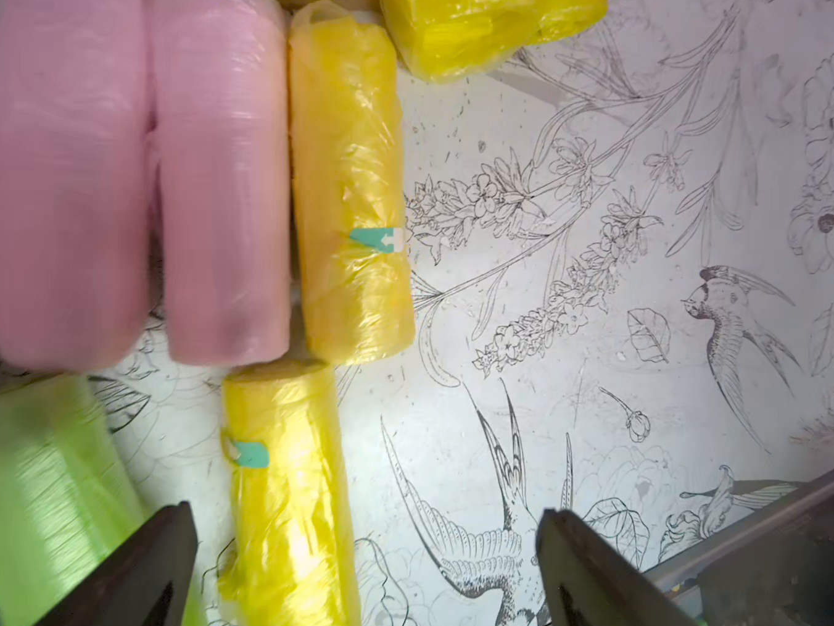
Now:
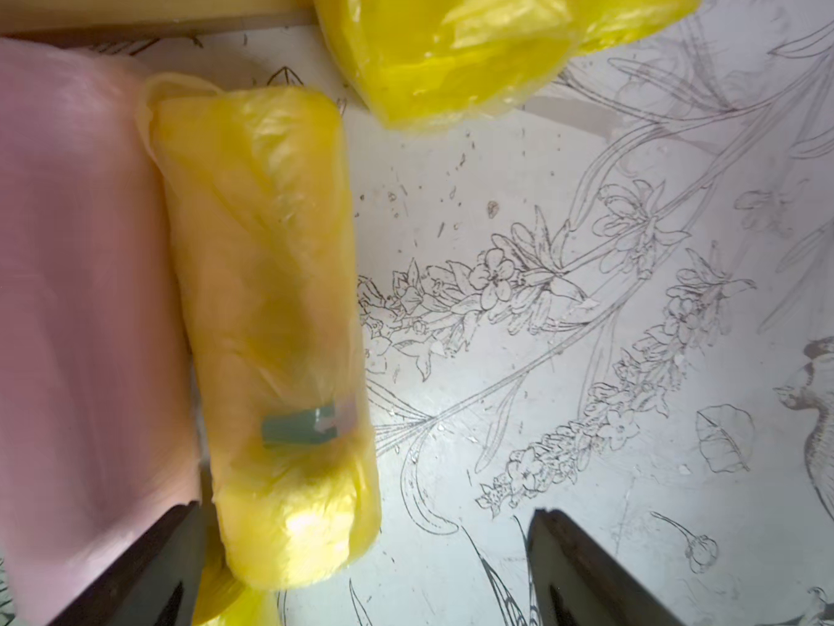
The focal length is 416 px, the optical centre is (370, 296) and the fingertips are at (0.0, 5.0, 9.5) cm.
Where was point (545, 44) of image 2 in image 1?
[519, 19]
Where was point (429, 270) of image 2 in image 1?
[439, 184]
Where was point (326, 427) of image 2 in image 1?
[387, 243]
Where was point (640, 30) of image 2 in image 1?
[573, 25]
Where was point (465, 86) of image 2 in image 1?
[467, 54]
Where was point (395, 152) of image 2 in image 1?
[417, 100]
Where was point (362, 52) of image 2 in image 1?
[415, 13]
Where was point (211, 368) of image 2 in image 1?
[313, 202]
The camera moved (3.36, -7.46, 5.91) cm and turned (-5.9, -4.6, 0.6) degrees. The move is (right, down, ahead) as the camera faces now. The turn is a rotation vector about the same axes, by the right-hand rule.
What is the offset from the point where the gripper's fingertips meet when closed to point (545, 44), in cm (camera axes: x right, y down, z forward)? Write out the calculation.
Match in image 1: (519, 19)
Lens distortion: small, but non-square pixels can throw off triangulation
Estimated depth ≈ 10.8 cm
Right of the camera ≈ 4.6 cm
Down from the camera ≈ -6.2 cm
From the fingertips = (right, down, depth) - fingertips = (4.6, -6.2, 10.8) - (0.0, 5.0, 9.5) = (4.6, -11.2, 1.3) cm
Would closing now pinch that exact spot? no
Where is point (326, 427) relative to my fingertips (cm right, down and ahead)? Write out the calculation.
Match in image 1: (387, 243)
Lens distortion: small
Without the rotation = (387, 243) rotated by (5.9, 4.6, -0.6) degrees = (421, 198)
Disparity in y = 198 - 427 = -229 px
Pixels from centre = 198 - 296 = -98 px
Depth = (focal length · move down - pixels from centre · move ahead) / disparity = (416 · (-7.46) - (-98) · 5.91) / (-229) = (-3103.36 - (-579.18)) / (-229) = -2524.18 / (-229) = 11.0 cm
Right of the camera ≈ -1.2 cm
Down from the camera ≈ 3.2 cm
From the fingertips = (right, down, depth) - fingertips = (-1.2, 3.2, 11.0) - (0.0, 5.0, 9.5) = (-1.2, -1.8, 1.5) cm
Would closing now pinch that exact spot? no
